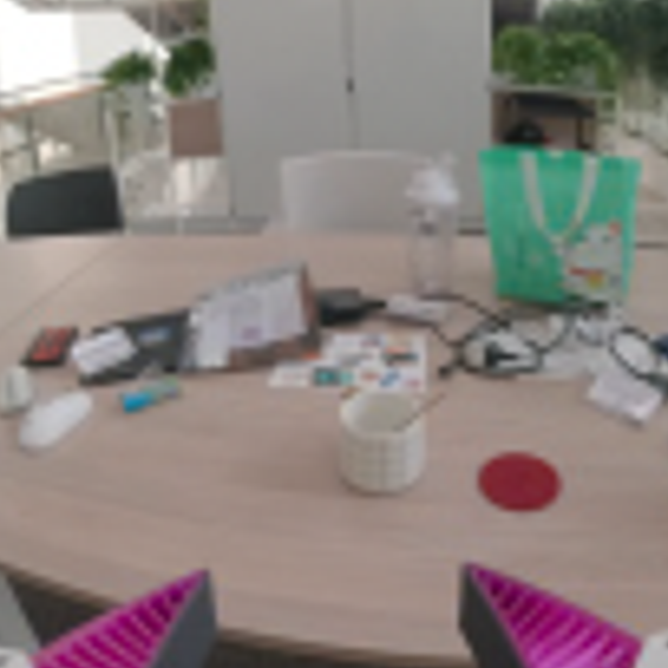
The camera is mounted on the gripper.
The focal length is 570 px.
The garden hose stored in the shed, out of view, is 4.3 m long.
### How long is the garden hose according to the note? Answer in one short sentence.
The garden hose is 4.3 m long.

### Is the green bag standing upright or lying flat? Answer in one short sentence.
The green bag is standing upright.

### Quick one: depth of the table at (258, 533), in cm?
52.7cm.

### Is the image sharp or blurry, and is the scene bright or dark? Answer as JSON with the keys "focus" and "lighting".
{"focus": "blurry", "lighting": "bright"}

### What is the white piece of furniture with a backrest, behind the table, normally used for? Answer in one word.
Sitting

